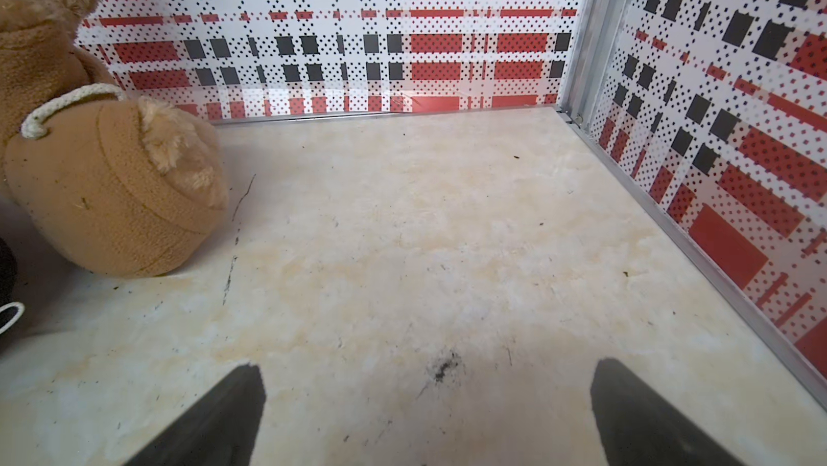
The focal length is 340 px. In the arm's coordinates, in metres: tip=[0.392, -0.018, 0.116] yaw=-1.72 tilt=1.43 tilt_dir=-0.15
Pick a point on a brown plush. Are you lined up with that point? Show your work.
Brown plush: pixel (118, 185)
Spot straight below the gripper: below the image
Gap right in the image ≈ -0.179 m
Gap up in the image ≈ 0.118 m
Image right, in the arm's axes = (cos(yaw), sin(yaw)) = (cos(-1.72), sin(-1.72)) = (-0.149, -0.989)
Image up, in the arm's axes = (-sin(yaw), cos(yaw)) = (0.989, -0.149)
Move = gap right × image right + gap up × image up = -0.179 × (-0.149, -0.989) + 0.118 × (0.989, -0.149) = (0.143, 0.159) m
New position = tip + move = (0.392, -0.018) + (0.143, 0.159) = (0.535, 0.141) m
Distance to move = √(0.143² + 0.159²) = 0.214 m
Lined up (within 0.02 m)? 0.214 ≥ 0.02, so no
